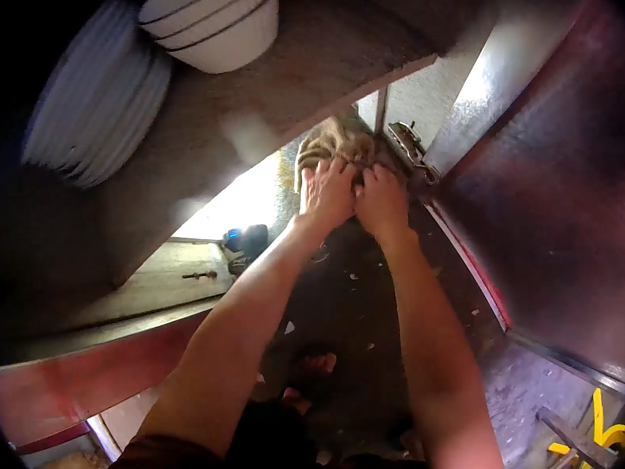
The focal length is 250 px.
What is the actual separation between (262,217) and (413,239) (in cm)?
31.9

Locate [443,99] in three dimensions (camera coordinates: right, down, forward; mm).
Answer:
(140, -146, 207)

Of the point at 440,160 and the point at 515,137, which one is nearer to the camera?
the point at 515,137

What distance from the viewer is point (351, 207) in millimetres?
387

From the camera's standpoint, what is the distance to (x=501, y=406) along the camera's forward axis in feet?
1.391

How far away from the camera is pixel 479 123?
0.166 meters

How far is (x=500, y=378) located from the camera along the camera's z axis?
449 millimetres

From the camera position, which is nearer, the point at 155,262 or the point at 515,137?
the point at 515,137

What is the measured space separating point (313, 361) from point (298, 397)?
0.324 feet

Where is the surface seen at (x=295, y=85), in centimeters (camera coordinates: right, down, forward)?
(-1.4, -11.8, 16.8)

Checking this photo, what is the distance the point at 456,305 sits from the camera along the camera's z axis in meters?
0.514

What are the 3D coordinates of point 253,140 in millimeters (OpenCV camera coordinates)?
(-46, -72, 174)

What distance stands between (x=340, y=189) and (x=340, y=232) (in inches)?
8.72

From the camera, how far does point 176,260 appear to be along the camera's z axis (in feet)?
1.085

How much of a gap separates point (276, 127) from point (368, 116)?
11.23 inches

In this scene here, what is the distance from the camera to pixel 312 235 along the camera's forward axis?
33.2 cm

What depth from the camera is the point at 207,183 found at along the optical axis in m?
0.180

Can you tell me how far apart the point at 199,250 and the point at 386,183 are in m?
0.346

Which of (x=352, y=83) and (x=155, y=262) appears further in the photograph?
(x=155, y=262)

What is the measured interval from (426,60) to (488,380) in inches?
29.40

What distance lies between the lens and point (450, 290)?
52.5 cm
